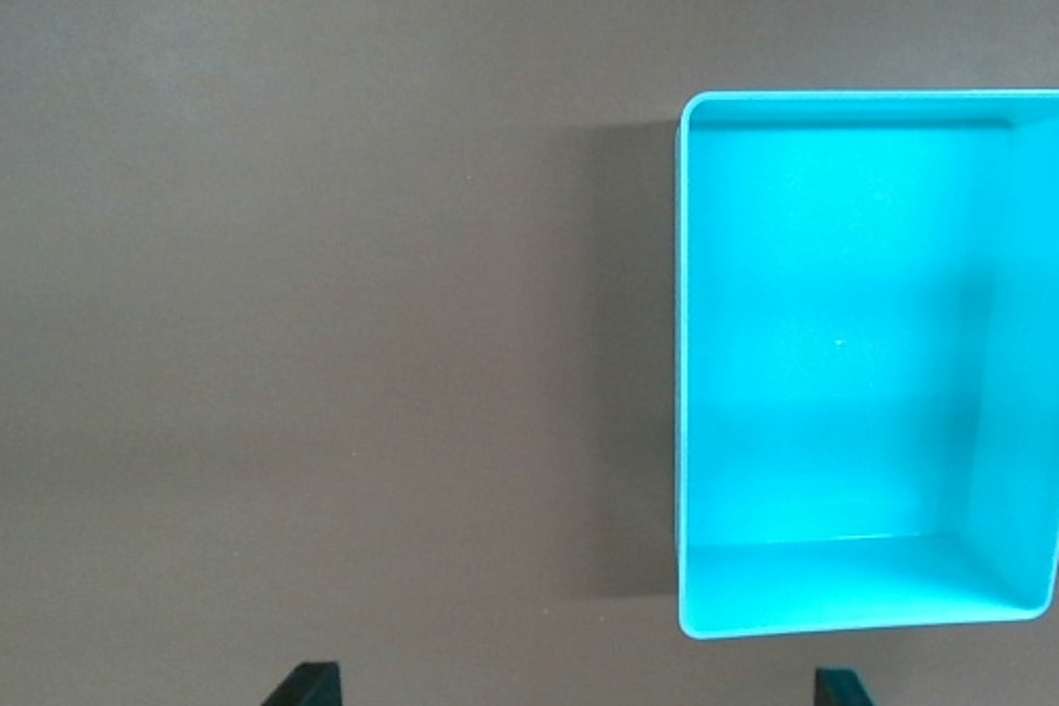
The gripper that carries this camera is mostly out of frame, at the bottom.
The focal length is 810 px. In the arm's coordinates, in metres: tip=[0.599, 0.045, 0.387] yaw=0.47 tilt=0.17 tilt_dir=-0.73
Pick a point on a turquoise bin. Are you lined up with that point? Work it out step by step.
Turquoise bin: at (893, 254)
Going straight down, the gripper lands at: (579, 327)
Gap right in the image ~ 0.214 m
Gap up in the image ~ 0.045 m
Image right, in the arm's axes = (cos(yaw), sin(yaw)) = (cos(0.47), sin(0.47)) = (0.892, 0.453)
Image up, in the arm's axes = (-sin(yaw), cos(yaw)) = (-0.453, 0.892)
Move = gap right * image right + gap up * image up = 0.214 * (0.892, 0.453) + 0.045 * (-0.453, 0.892) = (0.171, 0.137) m
New position = tip + move = (0.599, 0.045) + (0.171, 0.137) = (0.770, 0.182) m
Length of the move = sqrt(0.171**2 + 0.137**2) = 0.219 m
Lined up (within 0.02 m)? 0.219 >= 0.02, so no
